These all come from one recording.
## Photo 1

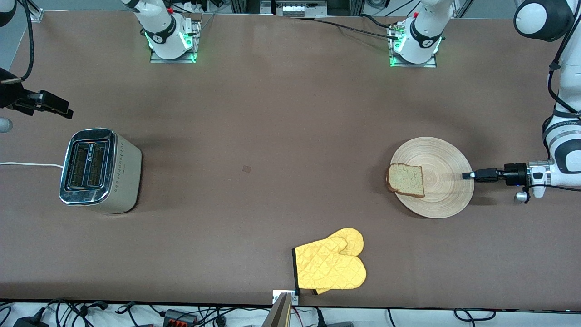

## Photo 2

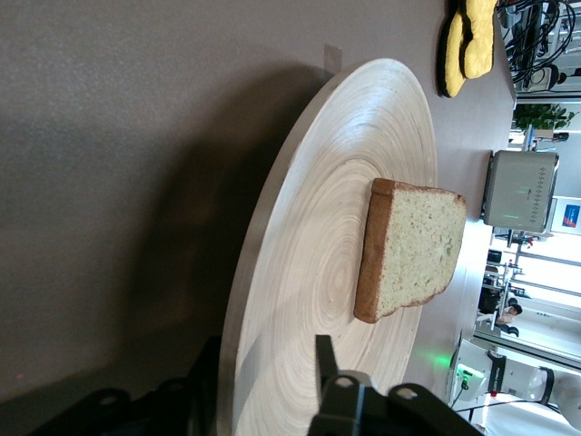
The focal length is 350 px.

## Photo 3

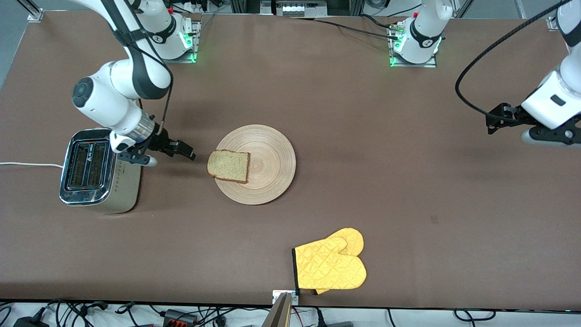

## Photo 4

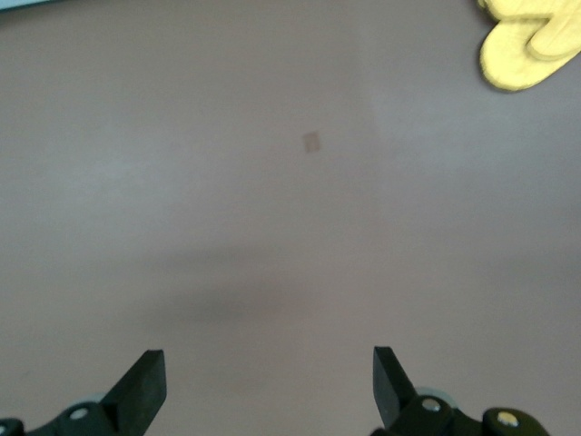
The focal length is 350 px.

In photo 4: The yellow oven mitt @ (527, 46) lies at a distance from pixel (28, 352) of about 95.9 cm.
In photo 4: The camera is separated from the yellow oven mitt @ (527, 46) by 48.5 cm.
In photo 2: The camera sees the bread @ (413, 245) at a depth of 30.3 cm.
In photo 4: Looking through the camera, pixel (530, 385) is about 54.9 cm away.
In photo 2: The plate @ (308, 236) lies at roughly 20.6 cm from the camera.
